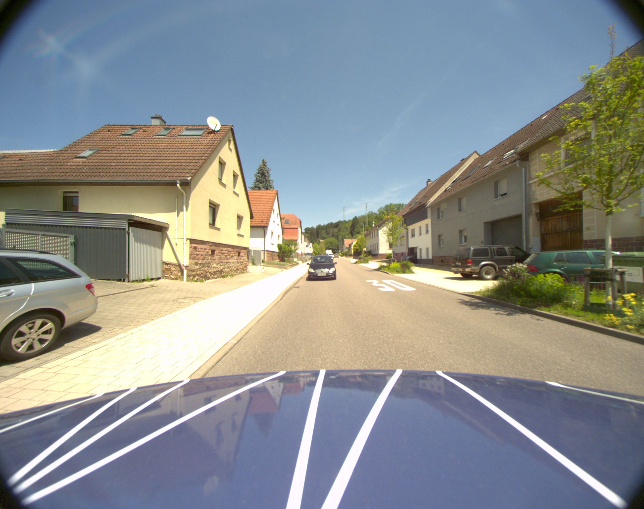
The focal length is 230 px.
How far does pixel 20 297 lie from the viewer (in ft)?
9.67

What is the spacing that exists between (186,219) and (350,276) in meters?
11.4

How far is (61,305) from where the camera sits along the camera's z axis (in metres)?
3.34

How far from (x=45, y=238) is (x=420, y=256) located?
2994 cm

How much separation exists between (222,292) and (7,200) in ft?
36.8

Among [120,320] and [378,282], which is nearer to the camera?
[120,320]

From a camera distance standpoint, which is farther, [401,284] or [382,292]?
[401,284]

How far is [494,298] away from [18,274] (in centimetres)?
1011

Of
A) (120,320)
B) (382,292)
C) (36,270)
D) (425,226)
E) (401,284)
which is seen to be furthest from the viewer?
(425,226)

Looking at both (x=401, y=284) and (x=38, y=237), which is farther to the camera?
(x=401, y=284)

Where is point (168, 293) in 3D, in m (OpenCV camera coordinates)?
(-5.42, 1.28, 7.89)

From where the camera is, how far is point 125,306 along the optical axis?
19.9 feet

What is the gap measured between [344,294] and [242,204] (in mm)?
11091

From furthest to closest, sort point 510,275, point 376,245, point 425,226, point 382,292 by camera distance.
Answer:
1. point 376,245
2. point 425,226
3. point 382,292
4. point 510,275

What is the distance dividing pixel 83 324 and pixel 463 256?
1410cm

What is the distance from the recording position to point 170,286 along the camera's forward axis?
30.8ft

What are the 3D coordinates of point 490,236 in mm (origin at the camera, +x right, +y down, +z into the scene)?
(12324, -1494, 16650)

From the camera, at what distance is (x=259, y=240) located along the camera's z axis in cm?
2416

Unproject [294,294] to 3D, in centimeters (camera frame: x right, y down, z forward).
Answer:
(-127, 164, 996)

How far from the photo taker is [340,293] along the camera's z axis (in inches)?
384

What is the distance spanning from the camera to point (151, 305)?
21.0 ft

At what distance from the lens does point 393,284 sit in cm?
1232

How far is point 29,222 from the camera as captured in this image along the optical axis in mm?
8279
